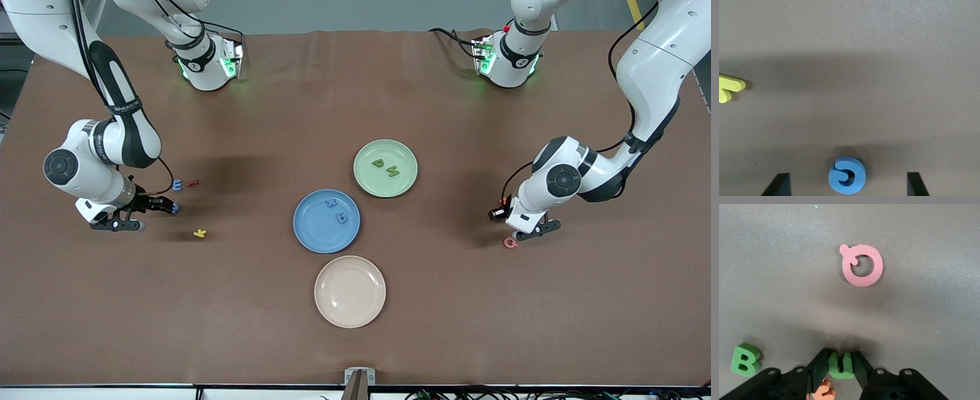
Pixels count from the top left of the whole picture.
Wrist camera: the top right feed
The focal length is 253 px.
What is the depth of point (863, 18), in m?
0.20
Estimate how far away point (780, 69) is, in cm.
20.2
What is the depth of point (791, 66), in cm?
20.2
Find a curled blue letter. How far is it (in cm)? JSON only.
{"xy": [848, 176], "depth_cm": 21.3}
